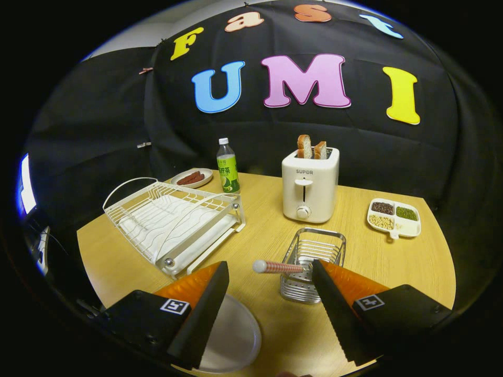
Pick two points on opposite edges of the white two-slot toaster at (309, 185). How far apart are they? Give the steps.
True size ~ 12.3 cm
Opposite edges: (283, 185), (337, 185)
Size in pixels = 337 - 283 = 54 px
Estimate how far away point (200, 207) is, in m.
0.48
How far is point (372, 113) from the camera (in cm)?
50.3
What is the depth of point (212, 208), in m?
0.48
